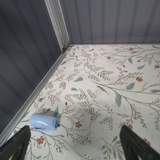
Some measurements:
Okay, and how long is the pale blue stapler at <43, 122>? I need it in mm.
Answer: 68 millimetres
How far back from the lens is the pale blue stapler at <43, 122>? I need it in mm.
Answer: 199 millimetres
